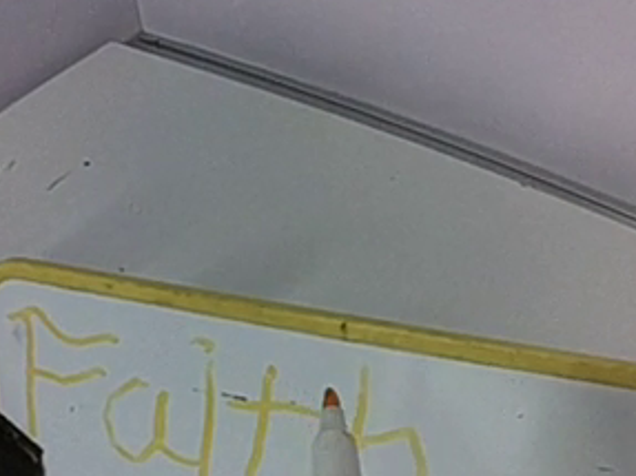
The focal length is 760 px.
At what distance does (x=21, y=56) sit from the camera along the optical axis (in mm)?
744

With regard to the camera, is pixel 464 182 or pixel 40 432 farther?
pixel 464 182

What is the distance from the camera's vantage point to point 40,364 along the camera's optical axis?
0.772 ft

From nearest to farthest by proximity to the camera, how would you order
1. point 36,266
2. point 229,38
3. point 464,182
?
point 36,266 < point 464,182 < point 229,38

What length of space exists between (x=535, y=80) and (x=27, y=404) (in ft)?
1.471

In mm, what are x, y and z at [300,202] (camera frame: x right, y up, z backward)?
(-13, 26, -570)

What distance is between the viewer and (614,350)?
0.441 metres

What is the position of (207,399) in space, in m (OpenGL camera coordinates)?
(-0.033, -0.047, -0.218)

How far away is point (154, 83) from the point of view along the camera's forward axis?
0.724 metres

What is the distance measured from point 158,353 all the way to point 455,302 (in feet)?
0.971

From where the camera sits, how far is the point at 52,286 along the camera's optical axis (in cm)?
22.6

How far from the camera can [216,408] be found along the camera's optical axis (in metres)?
0.218

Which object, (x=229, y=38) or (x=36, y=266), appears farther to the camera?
(x=229, y=38)

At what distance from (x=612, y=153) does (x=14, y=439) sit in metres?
0.468

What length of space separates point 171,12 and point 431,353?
0.702m

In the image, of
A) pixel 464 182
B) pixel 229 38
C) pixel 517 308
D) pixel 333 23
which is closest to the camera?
pixel 517 308

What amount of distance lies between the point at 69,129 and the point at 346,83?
0.259 meters

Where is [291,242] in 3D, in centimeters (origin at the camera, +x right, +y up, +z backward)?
(-1.9, -0.3, -53.6)

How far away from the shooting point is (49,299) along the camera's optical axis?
0.228 meters

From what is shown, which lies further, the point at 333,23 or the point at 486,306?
the point at 333,23

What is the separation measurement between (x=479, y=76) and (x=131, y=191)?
29.2cm

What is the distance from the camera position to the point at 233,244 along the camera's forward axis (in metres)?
0.541

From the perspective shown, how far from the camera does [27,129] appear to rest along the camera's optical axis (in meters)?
0.687
